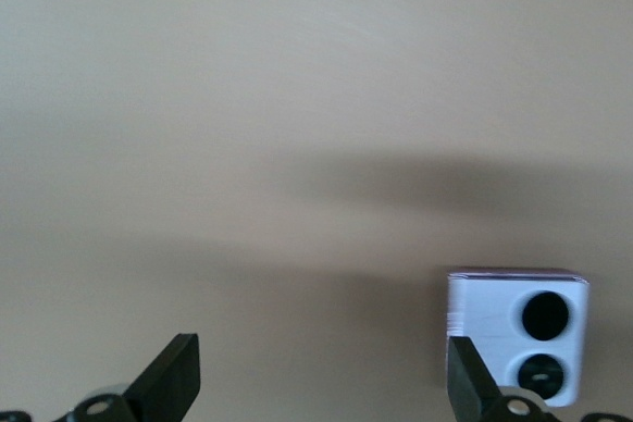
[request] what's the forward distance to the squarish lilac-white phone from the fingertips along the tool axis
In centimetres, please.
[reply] 8.2cm.
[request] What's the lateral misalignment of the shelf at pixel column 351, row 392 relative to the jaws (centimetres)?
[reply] I can't answer that: there isn't a shelf in the photo.
